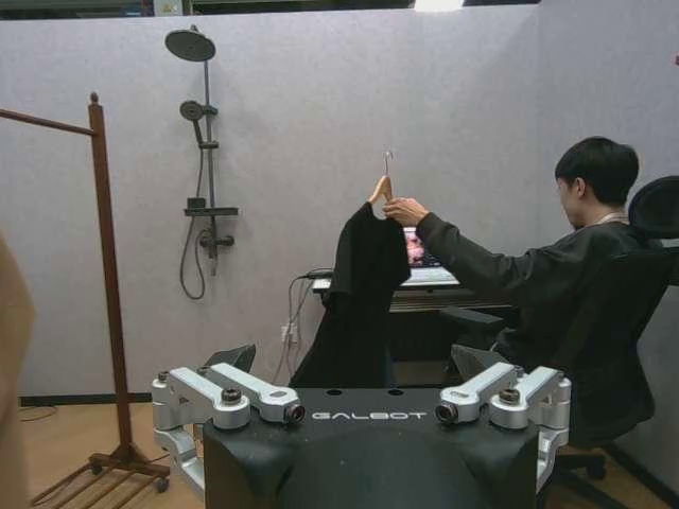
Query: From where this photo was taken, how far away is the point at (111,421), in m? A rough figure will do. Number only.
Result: 2.20
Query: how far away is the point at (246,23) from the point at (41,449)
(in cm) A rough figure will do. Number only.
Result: 239
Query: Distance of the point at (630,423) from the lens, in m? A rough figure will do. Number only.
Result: 1.20
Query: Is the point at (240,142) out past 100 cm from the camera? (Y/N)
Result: Y.
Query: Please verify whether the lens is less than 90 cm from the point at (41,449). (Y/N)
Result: N.
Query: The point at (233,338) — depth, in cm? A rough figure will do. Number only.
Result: 239
